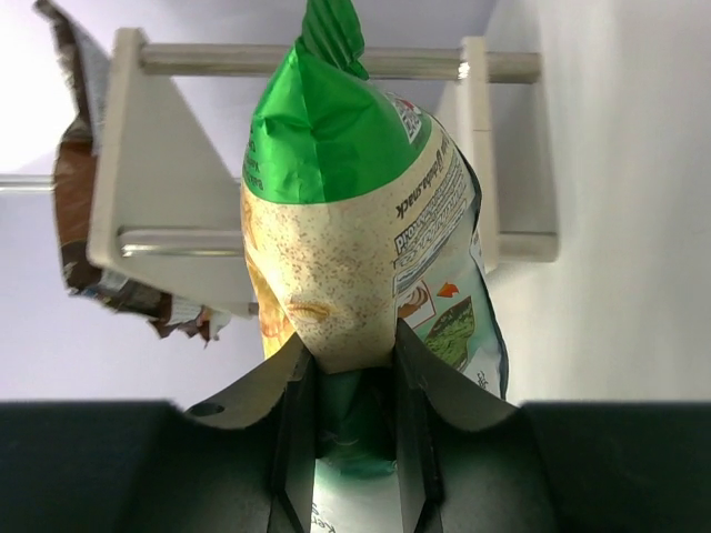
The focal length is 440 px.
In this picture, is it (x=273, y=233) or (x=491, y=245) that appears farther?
(x=491, y=245)

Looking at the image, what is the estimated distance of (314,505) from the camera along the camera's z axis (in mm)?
113

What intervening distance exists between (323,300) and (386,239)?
2.0 centimetres

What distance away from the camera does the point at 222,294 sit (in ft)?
1.981

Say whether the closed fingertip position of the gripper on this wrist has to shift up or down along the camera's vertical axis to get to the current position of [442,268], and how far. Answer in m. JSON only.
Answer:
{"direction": "up", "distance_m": 0.020}

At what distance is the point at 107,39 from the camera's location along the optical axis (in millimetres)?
538

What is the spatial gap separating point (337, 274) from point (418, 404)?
33 millimetres

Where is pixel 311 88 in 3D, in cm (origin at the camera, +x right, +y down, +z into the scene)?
(-0.9, -3.5, 8.3)

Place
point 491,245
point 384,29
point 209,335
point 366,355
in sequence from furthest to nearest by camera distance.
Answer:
point 209,335, point 384,29, point 491,245, point 366,355

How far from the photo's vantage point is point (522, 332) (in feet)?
1.313

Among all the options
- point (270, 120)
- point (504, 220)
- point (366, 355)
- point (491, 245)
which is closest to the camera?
point (270, 120)

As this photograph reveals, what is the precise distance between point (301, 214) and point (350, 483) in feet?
0.234

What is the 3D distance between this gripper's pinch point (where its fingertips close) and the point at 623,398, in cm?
19.5

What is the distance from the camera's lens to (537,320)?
0.371 metres

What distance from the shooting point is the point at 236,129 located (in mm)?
724

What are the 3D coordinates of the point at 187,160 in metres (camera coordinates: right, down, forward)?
(-0.185, -0.119, 0.463)

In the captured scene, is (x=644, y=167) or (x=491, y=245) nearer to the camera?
(x=644, y=167)

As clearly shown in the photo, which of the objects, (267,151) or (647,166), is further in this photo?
(647,166)

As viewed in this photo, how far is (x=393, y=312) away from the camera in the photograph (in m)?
0.107

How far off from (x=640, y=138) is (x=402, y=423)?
0.774 ft

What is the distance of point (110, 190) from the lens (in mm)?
313

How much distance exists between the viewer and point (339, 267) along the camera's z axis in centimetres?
9.5

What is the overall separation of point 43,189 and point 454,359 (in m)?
1.066

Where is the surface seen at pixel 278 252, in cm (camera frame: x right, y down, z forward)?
(-1.8, -0.4, 9.5)

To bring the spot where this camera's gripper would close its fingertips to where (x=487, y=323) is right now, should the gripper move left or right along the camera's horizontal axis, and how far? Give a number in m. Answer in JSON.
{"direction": "right", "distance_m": 0.046}

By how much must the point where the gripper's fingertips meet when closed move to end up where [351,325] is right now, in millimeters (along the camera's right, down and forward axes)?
(0, -7, -47)

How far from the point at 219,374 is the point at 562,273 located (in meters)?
0.713
